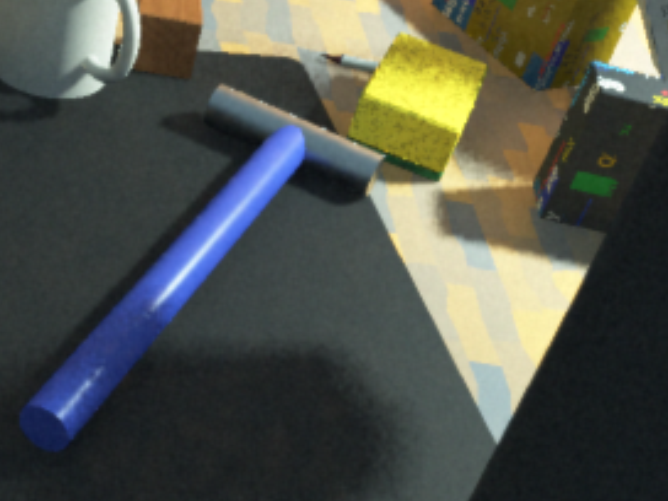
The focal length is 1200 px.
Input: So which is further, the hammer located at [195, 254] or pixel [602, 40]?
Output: Pixel [602, 40].
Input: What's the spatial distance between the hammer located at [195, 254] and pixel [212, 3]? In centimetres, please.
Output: 32.8 cm.
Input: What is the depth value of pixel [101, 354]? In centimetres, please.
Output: 53.6 cm.
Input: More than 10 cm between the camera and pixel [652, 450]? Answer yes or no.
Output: Yes.
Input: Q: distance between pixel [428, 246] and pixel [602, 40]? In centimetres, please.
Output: 28.6 cm.
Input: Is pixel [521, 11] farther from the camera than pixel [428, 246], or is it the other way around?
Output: Pixel [521, 11].
